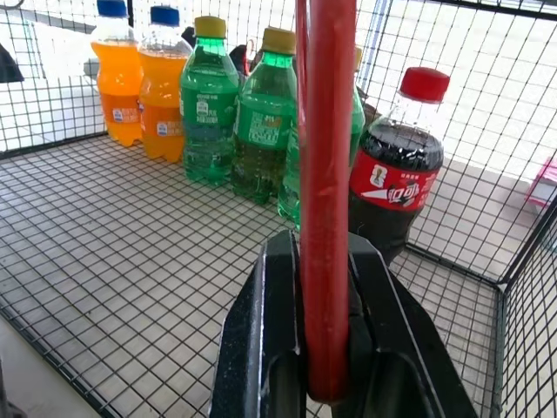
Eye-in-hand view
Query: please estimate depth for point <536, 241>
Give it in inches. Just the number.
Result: 10.7
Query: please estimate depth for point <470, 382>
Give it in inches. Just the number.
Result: 8.4
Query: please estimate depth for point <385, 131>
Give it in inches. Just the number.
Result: 9.5
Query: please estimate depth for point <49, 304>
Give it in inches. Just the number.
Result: 8.7
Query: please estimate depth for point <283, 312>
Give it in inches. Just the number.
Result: 2.5
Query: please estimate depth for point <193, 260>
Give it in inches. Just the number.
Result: 10.8
